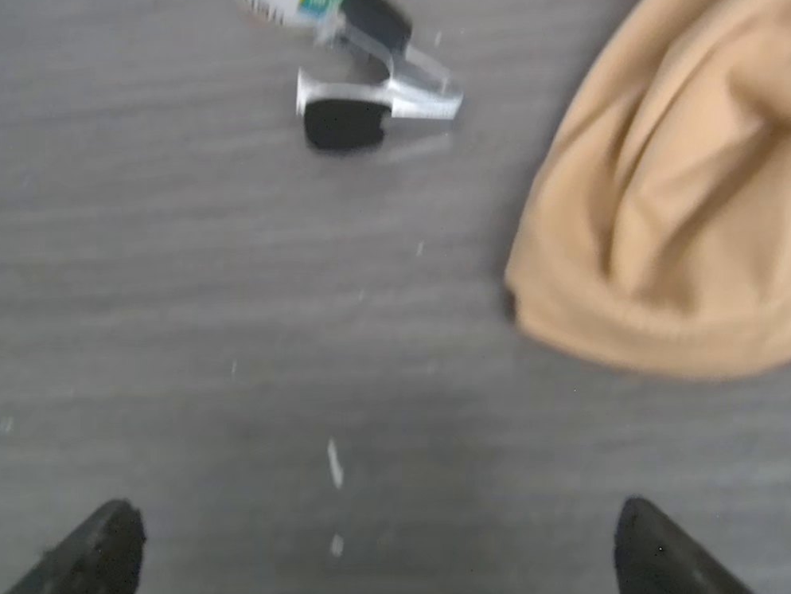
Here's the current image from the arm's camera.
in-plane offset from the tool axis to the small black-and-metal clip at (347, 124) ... 0.4 centimeters to the left, then 3.8 centimeters up
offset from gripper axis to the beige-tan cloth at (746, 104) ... 10.8 centimeters to the right, then 5.1 centimeters up
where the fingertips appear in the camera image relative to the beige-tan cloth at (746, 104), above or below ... below
